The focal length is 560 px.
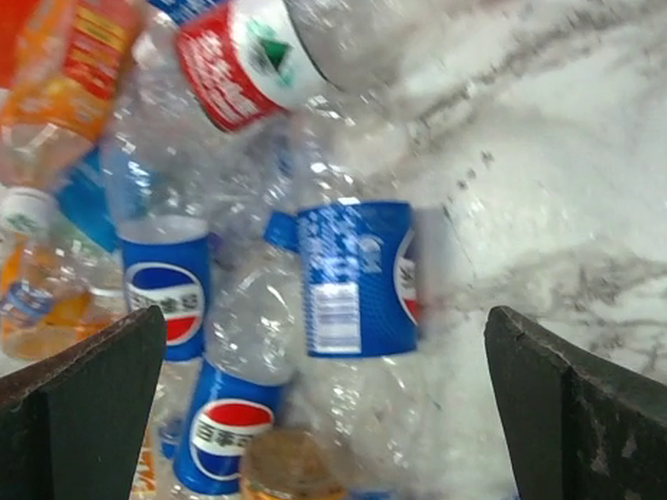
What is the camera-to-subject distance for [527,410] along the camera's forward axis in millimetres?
115

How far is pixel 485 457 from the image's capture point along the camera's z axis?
285 millimetres

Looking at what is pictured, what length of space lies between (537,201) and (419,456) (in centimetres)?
15.1

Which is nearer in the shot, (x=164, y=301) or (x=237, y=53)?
(x=237, y=53)

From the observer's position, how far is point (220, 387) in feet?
1.046

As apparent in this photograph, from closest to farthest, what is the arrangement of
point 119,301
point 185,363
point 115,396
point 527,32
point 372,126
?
point 115,396
point 527,32
point 372,126
point 185,363
point 119,301

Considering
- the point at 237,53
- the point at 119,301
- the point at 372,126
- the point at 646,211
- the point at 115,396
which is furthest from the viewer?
the point at 119,301

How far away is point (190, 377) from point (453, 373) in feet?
0.550

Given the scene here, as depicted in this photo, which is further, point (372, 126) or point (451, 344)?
point (372, 126)

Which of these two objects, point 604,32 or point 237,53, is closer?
point 604,32

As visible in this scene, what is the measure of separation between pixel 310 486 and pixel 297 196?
156 mm

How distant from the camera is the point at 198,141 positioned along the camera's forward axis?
0.337 meters

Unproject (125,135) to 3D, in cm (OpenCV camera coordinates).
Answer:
(-13.3, -7.3, 36.0)

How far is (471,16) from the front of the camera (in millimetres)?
290

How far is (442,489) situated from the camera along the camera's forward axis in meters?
0.299

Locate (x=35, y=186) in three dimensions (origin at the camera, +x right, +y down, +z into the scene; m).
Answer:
(-0.190, -0.040, 0.358)

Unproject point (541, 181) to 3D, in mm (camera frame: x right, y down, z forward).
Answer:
(101, -33, 269)

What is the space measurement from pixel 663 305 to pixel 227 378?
22.2cm

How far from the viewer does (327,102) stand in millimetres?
325

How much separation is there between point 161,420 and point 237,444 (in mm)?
93

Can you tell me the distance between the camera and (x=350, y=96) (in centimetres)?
33.1

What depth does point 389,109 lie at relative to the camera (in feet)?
1.046

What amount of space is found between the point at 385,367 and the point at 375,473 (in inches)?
2.34
